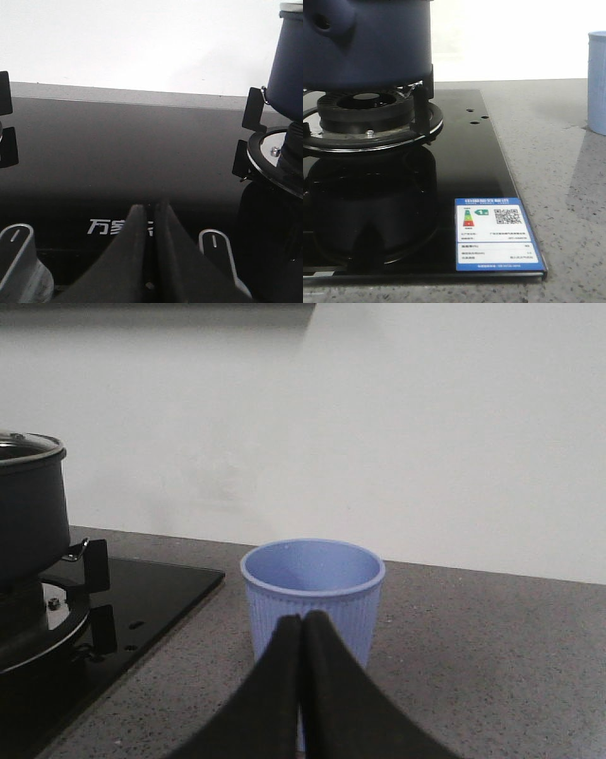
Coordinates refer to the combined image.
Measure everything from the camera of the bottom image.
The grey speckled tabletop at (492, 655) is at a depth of 0.370 m.
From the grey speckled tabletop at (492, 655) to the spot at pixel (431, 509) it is 0.201 m.
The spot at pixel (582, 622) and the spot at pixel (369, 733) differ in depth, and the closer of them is the spot at pixel (369, 733).
